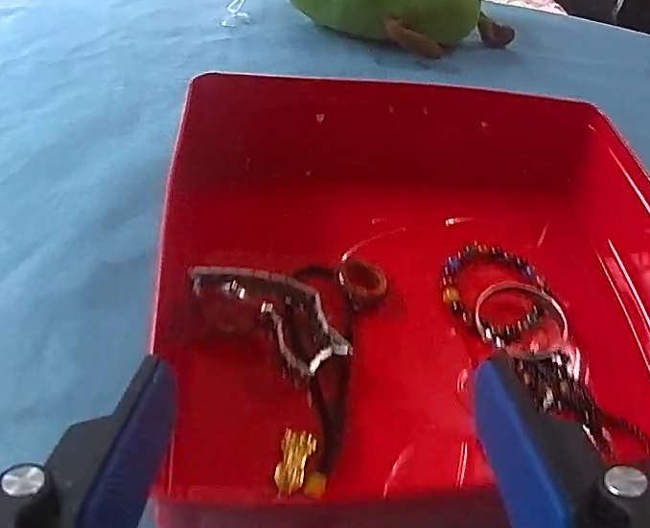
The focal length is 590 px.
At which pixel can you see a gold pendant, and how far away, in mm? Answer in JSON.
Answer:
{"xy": [299, 463], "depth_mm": 230}

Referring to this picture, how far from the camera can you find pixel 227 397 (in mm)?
249

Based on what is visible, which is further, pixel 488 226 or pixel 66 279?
pixel 488 226

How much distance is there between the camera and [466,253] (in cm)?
32.0

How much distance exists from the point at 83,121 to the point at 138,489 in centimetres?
33.3

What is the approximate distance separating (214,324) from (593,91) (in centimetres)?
41.5

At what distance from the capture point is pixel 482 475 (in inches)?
9.33

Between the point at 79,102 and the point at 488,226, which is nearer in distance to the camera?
the point at 488,226

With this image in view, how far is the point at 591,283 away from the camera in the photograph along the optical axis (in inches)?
12.70

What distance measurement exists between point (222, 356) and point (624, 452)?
0.196 meters

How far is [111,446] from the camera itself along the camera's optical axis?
88 mm

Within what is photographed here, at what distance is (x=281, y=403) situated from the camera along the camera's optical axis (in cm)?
25.1

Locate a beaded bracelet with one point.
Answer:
[500, 290]

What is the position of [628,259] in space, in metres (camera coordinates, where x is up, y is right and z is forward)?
(0.001, 0.174, 0.307)

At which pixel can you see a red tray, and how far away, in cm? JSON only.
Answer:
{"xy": [381, 132], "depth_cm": 33.6}

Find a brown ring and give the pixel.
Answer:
(363,278)

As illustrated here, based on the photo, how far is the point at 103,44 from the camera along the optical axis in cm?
44.4

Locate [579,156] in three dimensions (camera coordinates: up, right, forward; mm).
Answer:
(68, 166, 353)

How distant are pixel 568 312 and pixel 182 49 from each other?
350mm

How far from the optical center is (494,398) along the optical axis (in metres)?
0.107

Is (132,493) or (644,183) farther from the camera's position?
(644,183)
